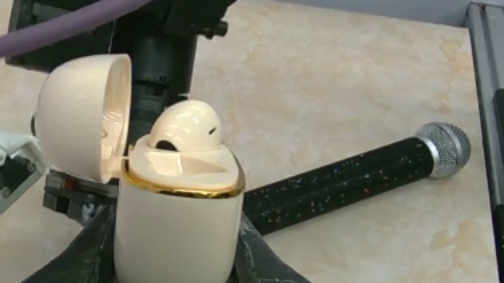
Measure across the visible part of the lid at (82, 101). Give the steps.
Real size ≈ 2.1 cm
Edge pixels: (77, 176), (86, 56)
Size in the image = √((86 - 77)² + (176 - 56)²) = 120 px
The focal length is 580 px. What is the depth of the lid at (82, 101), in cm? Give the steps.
Distance = focal length · real size / size in the image = 580 · 2.1 / 120 = 10.2 cm
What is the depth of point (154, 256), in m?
0.095
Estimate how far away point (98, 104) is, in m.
0.094
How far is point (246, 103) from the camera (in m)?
0.624
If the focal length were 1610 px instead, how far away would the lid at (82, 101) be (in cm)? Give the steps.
Distance = focal length · real size / size in the image = 1610 · 2.1 / 120 = 28.2 cm
